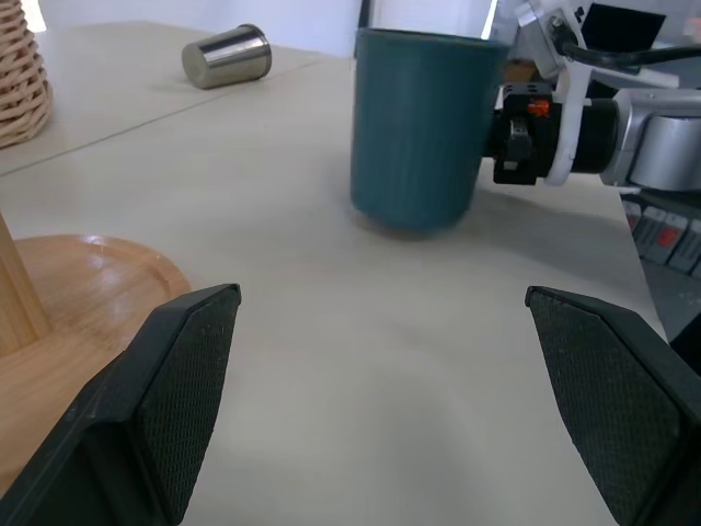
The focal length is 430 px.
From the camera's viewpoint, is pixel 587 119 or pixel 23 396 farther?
pixel 587 119

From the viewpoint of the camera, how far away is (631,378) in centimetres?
6.7

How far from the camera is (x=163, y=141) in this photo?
0.339 m

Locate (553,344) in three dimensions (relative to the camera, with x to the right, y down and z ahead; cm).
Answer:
(4.3, 1.7, 9.2)

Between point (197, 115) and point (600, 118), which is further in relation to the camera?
point (197, 115)

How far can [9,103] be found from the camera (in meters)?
0.297

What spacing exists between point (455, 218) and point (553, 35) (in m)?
0.123

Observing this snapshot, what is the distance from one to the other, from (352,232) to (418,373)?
0.106 meters

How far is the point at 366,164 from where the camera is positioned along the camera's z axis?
8.99 inches

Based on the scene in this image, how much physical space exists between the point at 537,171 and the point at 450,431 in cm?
17.8

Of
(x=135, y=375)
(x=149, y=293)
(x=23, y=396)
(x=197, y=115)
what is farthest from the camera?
(x=197, y=115)

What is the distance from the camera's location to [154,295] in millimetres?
180

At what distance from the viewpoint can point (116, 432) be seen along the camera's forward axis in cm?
5.6

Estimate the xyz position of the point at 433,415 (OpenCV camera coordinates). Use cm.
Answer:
(2.9, 5.4, 15.2)

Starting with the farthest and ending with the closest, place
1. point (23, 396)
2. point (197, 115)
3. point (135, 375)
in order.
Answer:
point (197, 115)
point (23, 396)
point (135, 375)

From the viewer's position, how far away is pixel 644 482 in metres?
0.063

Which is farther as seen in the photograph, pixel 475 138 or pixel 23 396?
pixel 475 138

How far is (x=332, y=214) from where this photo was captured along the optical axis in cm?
26.8

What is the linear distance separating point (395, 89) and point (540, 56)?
0.389 ft

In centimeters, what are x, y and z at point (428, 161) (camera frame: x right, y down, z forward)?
(3.9, -5.1, 21.5)

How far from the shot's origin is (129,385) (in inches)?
2.37

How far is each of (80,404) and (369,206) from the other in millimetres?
193

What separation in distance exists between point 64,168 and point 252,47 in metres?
0.279
